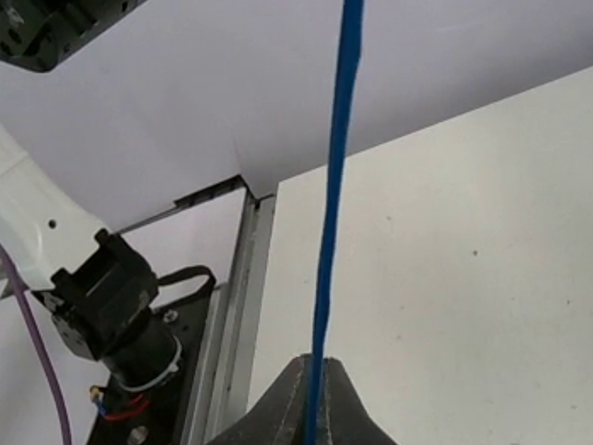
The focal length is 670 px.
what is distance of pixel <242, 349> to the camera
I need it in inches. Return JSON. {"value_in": 23.7}
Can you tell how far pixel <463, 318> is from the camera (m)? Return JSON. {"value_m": 0.503}
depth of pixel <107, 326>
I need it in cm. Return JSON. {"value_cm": 53.3}
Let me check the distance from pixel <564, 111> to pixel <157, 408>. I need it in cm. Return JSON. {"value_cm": 48.9}
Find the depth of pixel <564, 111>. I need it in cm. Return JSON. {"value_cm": 67.1}
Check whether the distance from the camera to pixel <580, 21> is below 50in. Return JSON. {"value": true}
